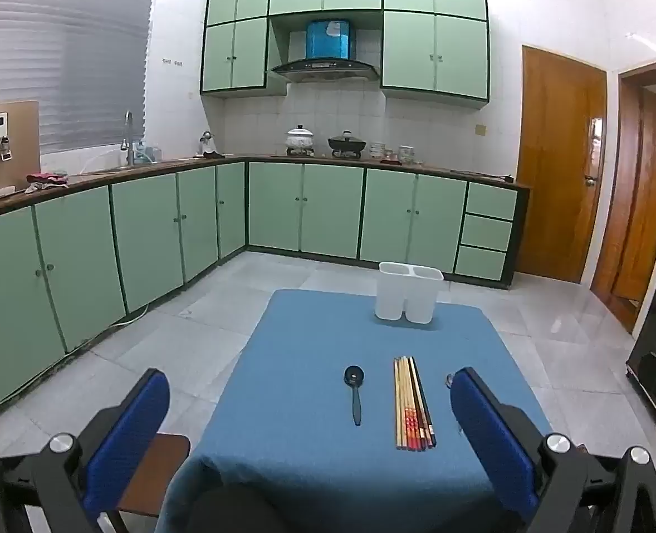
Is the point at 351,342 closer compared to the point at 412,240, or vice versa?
the point at 351,342

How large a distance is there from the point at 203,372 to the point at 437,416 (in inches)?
42.96

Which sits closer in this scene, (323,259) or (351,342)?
(351,342)

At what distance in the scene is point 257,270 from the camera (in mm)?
2426

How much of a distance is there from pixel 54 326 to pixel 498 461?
1597mm

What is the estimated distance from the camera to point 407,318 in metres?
0.813

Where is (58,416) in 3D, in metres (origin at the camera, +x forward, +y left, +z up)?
(0.893, 1.009, -0.558)

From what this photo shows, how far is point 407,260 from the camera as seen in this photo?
8.187 feet

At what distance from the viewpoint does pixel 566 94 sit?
2.148 meters

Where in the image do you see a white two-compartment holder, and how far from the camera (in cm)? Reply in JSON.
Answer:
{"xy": [407, 291], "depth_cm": 78.3}

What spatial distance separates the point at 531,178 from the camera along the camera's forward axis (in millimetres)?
2497

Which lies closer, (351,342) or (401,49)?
(351,342)

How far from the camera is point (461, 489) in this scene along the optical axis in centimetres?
37.7

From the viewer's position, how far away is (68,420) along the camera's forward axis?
0.892 m

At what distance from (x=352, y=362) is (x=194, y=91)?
2.779 metres

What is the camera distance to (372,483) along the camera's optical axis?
38.8cm

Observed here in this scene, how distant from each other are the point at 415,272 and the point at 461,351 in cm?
22.5

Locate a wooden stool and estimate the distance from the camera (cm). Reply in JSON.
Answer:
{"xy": [153, 476], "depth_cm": 59.1}

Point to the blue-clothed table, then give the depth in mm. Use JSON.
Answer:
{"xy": [309, 465], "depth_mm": 409}

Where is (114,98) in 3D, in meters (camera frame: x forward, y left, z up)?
(1.725, 1.374, 1.123)

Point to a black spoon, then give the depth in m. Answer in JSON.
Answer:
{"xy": [355, 395], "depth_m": 0.549}
